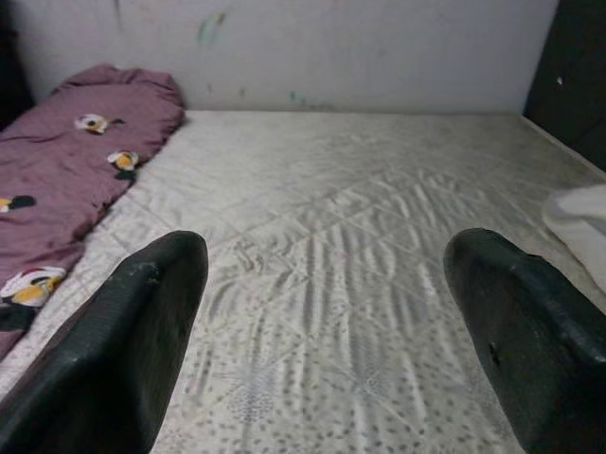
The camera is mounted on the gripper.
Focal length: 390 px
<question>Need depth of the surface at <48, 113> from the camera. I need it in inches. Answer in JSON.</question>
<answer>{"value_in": 47.5}</answer>
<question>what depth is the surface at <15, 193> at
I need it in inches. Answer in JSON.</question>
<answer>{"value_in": 34.8}</answer>
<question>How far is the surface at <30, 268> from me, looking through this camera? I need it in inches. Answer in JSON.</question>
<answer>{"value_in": 26.3}</answer>
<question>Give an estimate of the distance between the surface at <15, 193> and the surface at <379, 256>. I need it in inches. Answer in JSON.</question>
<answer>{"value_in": 32.6}</answer>
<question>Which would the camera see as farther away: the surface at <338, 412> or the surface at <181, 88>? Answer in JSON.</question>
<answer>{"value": "surface at <181, 88>"}</answer>
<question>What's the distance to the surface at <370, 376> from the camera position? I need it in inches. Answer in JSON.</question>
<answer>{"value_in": 20.1}</answer>
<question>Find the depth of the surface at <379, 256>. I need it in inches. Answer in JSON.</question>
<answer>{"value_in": 28.5}</answer>
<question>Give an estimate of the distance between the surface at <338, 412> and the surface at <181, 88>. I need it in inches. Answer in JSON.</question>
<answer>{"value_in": 51.6}</answer>
